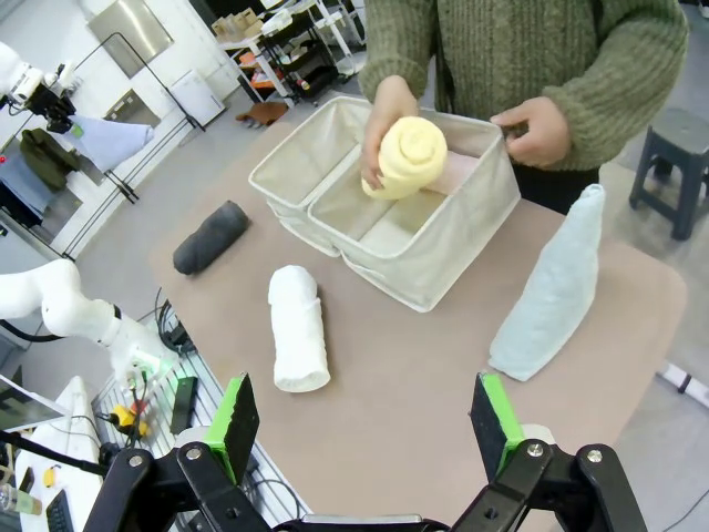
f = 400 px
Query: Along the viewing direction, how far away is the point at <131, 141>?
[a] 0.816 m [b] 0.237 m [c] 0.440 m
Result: a
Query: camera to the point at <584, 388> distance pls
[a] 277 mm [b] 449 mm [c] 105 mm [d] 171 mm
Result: b
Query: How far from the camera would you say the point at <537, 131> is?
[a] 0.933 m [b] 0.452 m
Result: b
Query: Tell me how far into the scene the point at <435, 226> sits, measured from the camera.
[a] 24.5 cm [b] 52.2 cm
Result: b
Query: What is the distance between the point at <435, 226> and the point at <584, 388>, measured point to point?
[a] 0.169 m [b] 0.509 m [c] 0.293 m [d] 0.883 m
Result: c
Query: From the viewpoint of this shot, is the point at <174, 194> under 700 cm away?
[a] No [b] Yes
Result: b
